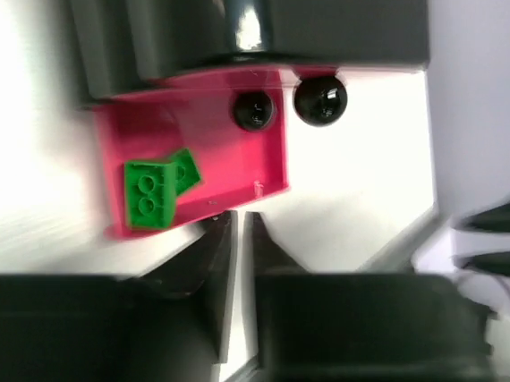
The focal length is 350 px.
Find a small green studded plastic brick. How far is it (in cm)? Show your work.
Position in the image: (149, 181)
Edge pixels: (150, 162), (150, 228)
Apparent size = 228 - 162 = 66 px
Physical size ≈ 4.8 cm
Depth = focal length · physical size / apparent size = 350 · 4.8 / 66 = 25.5 cm
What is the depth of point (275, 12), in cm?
13.1
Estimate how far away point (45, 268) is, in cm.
24.6
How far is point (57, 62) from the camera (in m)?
0.246
